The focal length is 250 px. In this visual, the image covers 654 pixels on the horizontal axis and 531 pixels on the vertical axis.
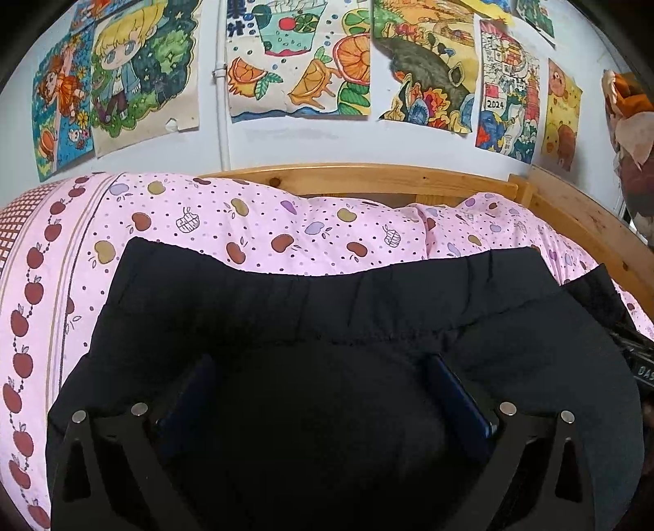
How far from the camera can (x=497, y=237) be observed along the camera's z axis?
26.8 cm

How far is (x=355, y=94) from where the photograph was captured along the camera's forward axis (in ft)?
1.19

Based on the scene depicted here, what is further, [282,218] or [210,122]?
[210,122]

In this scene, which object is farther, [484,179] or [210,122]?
[484,179]

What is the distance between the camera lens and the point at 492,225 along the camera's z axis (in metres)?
0.29

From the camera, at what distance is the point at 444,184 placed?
43.3 centimetres

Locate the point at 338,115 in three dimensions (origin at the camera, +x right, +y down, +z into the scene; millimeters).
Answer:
(29, -309, 387)

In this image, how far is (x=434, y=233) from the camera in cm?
24.9

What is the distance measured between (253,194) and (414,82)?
16.05 inches

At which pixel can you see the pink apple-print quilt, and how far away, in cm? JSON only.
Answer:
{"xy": [254, 221], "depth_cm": 21.7}

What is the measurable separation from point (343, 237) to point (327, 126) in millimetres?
300

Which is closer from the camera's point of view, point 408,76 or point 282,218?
point 282,218

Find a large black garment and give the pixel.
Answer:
(327,311)

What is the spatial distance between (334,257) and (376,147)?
0.35 meters

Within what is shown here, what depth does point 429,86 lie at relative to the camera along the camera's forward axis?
35.5cm

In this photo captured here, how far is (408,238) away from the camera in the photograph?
24.1 centimetres

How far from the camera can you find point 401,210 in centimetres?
28.1

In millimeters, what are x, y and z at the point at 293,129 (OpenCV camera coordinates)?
(-53, -280, 392)

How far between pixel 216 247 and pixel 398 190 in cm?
36.2
